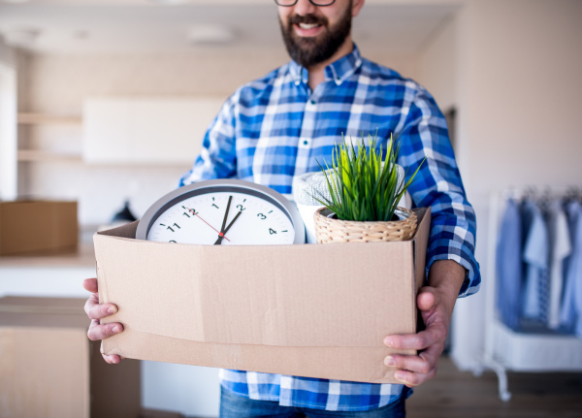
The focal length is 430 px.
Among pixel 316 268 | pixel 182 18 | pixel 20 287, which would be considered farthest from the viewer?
pixel 182 18

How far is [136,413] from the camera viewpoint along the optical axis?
6.23 feet

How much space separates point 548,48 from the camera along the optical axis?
3045mm

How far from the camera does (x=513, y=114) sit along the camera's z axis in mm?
3068

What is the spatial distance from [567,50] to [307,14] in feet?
9.53

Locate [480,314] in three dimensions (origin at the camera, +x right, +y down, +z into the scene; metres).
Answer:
(1.38, 0.77, 3.14)

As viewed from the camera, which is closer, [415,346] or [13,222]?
[415,346]

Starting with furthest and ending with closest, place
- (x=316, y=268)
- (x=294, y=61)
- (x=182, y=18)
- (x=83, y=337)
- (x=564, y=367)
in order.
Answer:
1. (x=182, y=18)
2. (x=564, y=367)
3. (x=83, y=337)
4. (x=294, y=61)
5. (x=316, y=268)

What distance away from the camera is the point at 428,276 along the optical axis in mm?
679

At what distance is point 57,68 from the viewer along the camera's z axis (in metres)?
4.87

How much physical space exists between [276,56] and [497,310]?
3.33 meters

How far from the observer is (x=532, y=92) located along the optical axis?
3057 mm

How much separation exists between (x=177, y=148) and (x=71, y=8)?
150 cm

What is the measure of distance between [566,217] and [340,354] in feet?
8.52

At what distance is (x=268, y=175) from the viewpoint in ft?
3.19

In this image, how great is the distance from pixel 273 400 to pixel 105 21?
3790 millimetres

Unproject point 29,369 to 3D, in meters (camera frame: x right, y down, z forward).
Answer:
(-0.87, 0.53, 1.44)

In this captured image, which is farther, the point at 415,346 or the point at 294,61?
the point at 294,61

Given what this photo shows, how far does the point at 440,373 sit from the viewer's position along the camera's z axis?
3.04 m

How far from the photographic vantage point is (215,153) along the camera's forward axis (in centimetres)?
103

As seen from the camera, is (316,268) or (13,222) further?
(13,222)

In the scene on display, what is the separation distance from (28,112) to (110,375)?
4359mm

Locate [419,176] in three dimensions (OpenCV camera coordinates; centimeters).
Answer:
(25, -6, 84)
